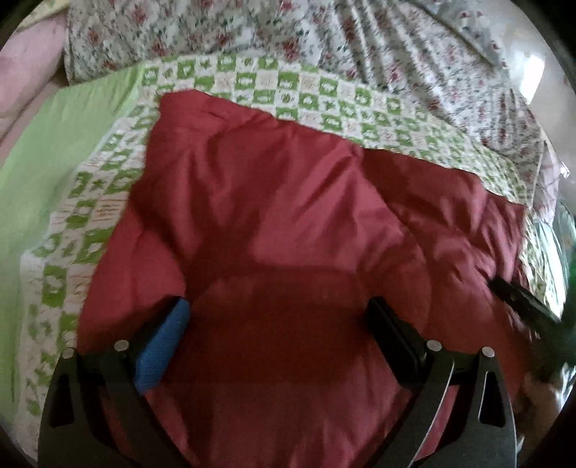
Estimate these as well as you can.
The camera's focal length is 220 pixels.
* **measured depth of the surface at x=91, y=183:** 205 millimetres
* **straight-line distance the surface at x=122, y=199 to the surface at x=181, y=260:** 159 millimetres
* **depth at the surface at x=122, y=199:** 201 millimetres
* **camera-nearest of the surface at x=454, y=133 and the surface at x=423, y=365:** the surface at x=423, y=365
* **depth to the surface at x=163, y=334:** 77 millimetres
